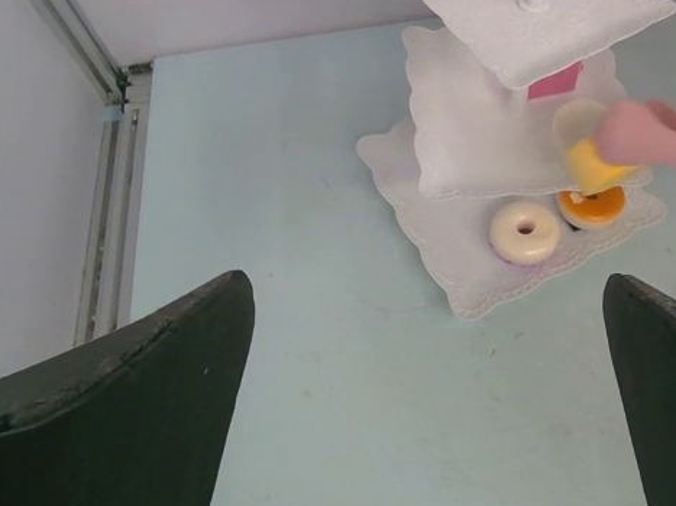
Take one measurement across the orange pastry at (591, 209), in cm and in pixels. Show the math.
True size ≈ 6.3 cm
Opposite edges: (561, 212), (625, 206)
Size in the image = √((625 - 561)² + (212 - 206)²) = 64 px
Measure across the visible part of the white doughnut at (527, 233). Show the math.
True size ≈ 6.9 cm
Opposite edges: (490, 224), (559, 241)
Size in the image = √((559 - 490)² + (241 - 224)²) = 71 px
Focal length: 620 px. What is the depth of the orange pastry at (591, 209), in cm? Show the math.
Distance from the camera = focal length × true size / size in the image = 620 × 6.3 / 64 = 61.0 cm
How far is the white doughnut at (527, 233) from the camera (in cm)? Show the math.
Distance from the camera = focal length × true size / size in the image = 620 × 6.9 / 71 = 60.3 cm
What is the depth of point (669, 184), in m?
0.67
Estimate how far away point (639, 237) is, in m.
0.64
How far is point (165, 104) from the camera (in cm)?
75.3
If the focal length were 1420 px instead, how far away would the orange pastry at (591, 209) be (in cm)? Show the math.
Distance from the camera = focal length × true size / size in the image = 1420 × 6.3 / 64 = 139.8 cm
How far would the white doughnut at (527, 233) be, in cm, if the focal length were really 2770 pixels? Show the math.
Distance from the camera = focal length × true size / size in the image = 2770 × 6.9 / 71 = 269.2 cm
